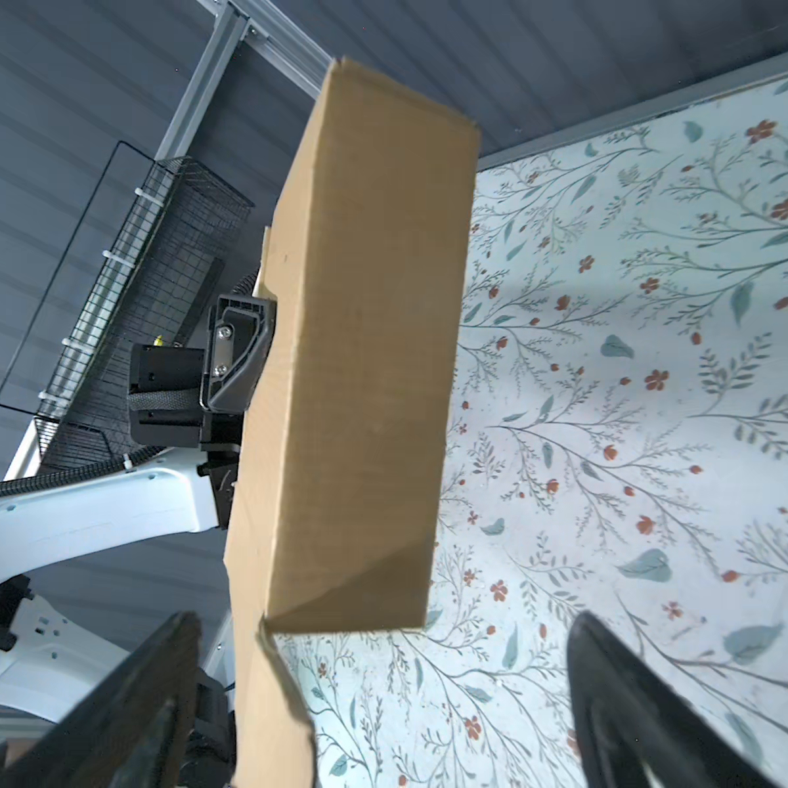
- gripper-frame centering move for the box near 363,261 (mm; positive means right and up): -8, 61
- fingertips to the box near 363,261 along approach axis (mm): 70
